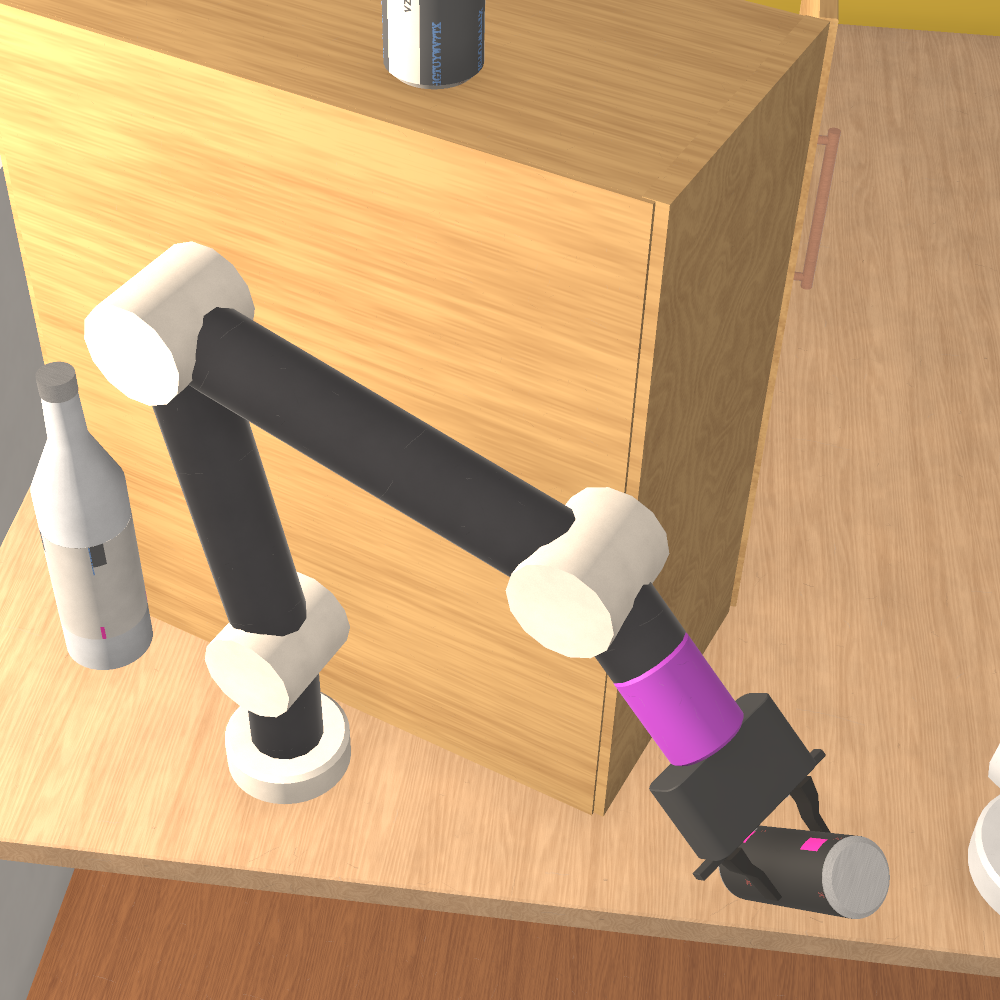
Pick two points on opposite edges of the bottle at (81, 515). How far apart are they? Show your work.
Actual size ≈ 7.5 cm
Endpoints: (38, 526), (129, 504)
Size in the image = √((129 − 38)² + (526 − 504)²) = 94 px
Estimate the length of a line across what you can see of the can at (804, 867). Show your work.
Actual size ≈ 5.1 cm
Endpoints: (798, 908), (811, 831)
Size in the image = √((811 − 798)² + (908 − 831)²) = 78 px
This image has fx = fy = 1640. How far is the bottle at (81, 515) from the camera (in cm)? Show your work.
Depth = focal length × actual size / size in the image = 1640 × 7.5 / 94 = 130.9 cm
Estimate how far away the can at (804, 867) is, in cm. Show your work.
Depth = focal length × actual size / size in the image = 1640 × 5.1 / 78 = 107.2 cm
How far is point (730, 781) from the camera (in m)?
1.085
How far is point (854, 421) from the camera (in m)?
1.710
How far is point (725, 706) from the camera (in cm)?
108.0
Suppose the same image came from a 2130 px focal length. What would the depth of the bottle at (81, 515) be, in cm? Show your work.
Depth = focal length × actual size / size in the image = 2130 × 7.5 / 94 = 169.9 cm
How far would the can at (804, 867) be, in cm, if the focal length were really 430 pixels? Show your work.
Depth = focal length × actual size / size in the image = 430 × 5.1 / 78 = 28.1 cm
